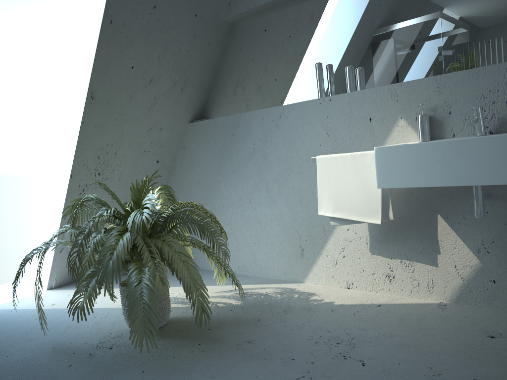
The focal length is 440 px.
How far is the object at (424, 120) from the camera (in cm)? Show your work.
Edges: (422, 104), (425, 141)
Physical size: about 19.8 cm
Apparent size = sqrt((425 - 422)^2 + (141 - 104)^2) = 37 px
Distance from the camera = focal length * physical size / apparent size = 440 * 19.8 / 37 = 235.5 cm
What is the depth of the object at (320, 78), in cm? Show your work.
Edges: (318, 62), (321, 97)
Physical size: about 22.9 cm
Apparent size = sqrt((321 - 318)^2 + (97 - 62)^2) = 35 px
Distance from the camera = focal length * physical size / apparent size = 440 * 22.9 / 35 = 287.9 cm
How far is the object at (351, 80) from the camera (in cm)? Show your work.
Edges: (349, 65), (351, 92)
Physical size: about 16.4 cm
Apparent size = sqrt((351 - 349)^2 + (92 - 65)^2) = 27 px
Distance from the camera = focal length * physical size / apparent size = 440 * 16.4 / 27 = 267.3 cm
